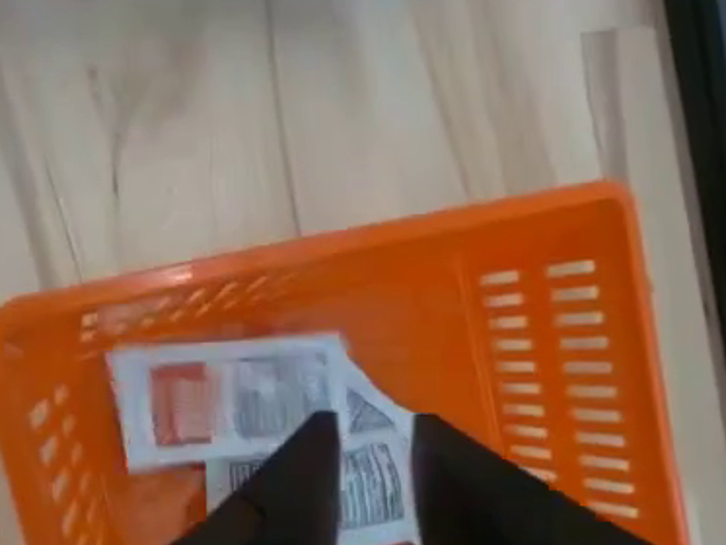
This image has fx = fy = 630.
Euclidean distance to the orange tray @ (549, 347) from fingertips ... 109 mm
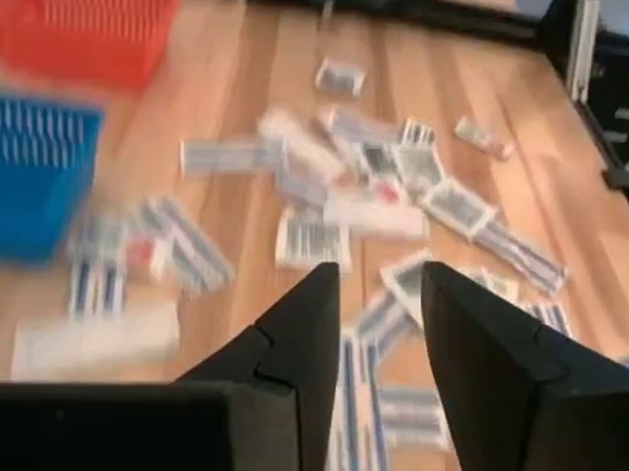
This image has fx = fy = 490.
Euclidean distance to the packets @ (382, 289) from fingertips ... 253 mm
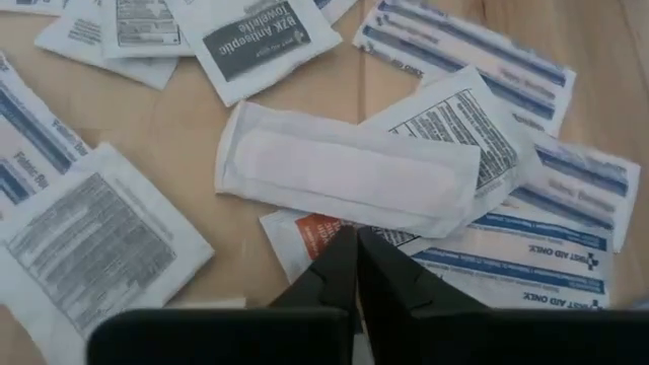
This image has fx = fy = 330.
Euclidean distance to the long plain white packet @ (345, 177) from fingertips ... 23 mm
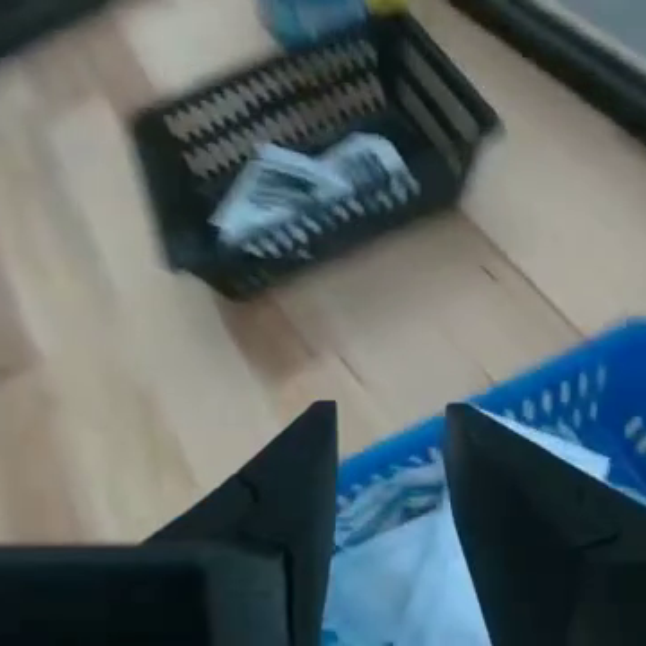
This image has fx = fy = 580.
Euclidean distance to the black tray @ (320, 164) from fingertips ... 236 mm
